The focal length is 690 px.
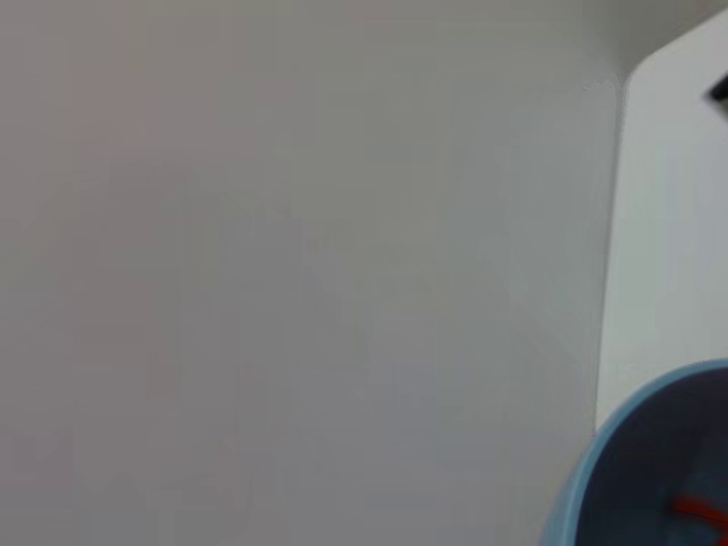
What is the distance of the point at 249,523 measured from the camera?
0.31 meters

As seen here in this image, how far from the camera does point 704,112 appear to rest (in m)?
0.55

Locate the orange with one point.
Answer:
(694, 512)

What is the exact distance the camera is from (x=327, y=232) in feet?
1.29

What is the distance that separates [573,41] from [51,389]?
1.781 feet

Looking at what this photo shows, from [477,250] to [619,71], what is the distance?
31.7 cm

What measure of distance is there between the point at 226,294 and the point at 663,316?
1.001 ft

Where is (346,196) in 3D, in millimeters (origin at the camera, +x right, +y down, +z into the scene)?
(-6, -48, 412)

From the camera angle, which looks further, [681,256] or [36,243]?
[681,256]

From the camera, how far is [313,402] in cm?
35.4

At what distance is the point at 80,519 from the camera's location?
0.907 ft

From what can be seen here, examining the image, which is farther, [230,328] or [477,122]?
[477,122]

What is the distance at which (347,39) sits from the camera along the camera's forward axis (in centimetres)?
45.1

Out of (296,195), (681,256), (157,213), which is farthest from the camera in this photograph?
(681,256)

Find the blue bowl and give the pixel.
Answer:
(637, 455)

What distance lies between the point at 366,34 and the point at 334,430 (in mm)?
264

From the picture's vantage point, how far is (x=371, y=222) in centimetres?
41.8

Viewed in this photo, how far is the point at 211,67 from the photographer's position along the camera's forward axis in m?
0.38

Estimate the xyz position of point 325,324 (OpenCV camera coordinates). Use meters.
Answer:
(-0.017, 0.027, 0.374)
